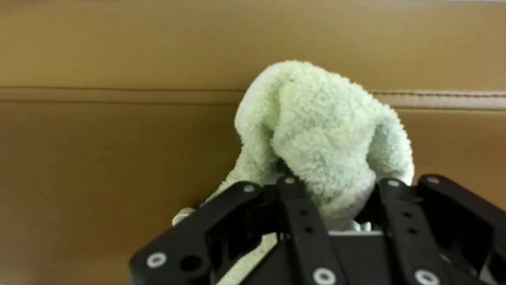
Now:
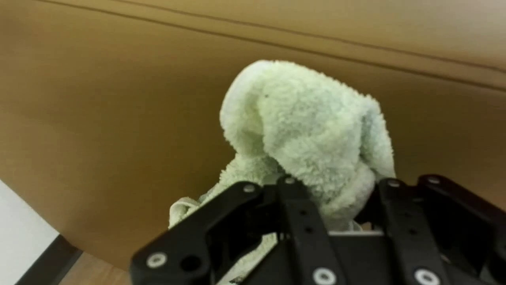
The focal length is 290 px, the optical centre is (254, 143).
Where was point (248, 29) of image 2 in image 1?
[205, 94]
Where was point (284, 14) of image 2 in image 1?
[235, 74]
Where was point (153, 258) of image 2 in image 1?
on the gripper
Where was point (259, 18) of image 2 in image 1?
[212, 82]
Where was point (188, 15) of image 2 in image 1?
[141, 91]
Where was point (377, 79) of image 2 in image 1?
hidden
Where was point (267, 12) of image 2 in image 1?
[219, 75]
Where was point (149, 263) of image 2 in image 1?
on the gripper
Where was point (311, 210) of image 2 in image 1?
on the gripper
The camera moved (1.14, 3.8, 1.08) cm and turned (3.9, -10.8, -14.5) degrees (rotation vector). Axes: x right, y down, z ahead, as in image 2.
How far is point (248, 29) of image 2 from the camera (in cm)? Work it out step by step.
In image 1: (205, 94)
Lens distortion: small
With the camera's turn undone = (205, 94) rotated by (-3.9, 10.8, 14.5) degrees = (271, 111)
Disparity in y = 111 - 29 = 82 px
Pixels from centre = 111 - 143 = -32 px
Depth = (focal length * move down - pixels from centre * move ahead) / disparity = (290 * 3.8 - (-32) * 1.08) / 82 = (1102 - (-34.56)) / 82 = 1136.56 / 82 = 13.9 cm
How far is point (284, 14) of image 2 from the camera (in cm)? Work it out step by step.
In image 1: (235, 74)
Lens distortion: small
With the camera's turn undone = (235, 74) rotated by (-3.9, 10.8, 14.5) degrees = (305, 98)
Disparity in y = 98 - 14 = 84 px
Pixels from centre = 98 - 143 = -45 px
Depth = (focal length * move down - pixels from centre * move ahead) / disparity = (290 * 3.8 - (-45) * 1.08) / 84 = (1102 - (-48.6)) / 84 = 1150.6 / 84 = 13.7 cm
